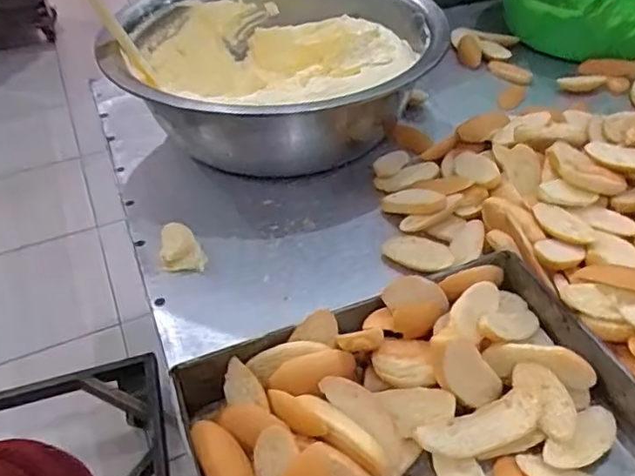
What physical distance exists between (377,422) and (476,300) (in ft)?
0.49

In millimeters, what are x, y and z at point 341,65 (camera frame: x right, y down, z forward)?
(32, -231, 782)

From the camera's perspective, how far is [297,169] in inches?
31.07

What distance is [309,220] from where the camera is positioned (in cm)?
74.2

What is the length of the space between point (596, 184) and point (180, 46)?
0.66m

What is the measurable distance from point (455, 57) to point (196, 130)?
51.8 cm

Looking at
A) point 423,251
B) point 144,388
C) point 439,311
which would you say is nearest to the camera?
point 439,311

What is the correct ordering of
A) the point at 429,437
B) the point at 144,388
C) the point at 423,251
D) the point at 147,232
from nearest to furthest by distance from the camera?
the point at 429,437 < the point at 423,251 < the point at 147,232 < the point at 144,388

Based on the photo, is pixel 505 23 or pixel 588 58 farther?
pixel 505 23

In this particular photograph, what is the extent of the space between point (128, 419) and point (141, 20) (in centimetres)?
74.5

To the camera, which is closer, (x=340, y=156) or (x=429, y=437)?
(x=429, y=437)

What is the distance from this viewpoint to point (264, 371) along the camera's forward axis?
53.4 centimetres

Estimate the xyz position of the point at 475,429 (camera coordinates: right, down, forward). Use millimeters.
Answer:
(134, 163, 490)

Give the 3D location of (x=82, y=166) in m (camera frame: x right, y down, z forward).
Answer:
(-0.749, -0.228, 1.903)

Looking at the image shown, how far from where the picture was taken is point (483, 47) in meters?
1.04

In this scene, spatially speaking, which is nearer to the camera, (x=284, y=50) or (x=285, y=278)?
(x=285, y=278)

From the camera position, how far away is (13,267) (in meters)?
1.57

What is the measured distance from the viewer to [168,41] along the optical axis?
0.93 m

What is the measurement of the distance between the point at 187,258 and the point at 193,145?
189 mm

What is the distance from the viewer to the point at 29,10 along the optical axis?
2472 mm

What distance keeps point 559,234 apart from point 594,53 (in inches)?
22.15

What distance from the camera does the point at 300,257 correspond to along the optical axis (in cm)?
70.0

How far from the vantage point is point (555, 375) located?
0.51m
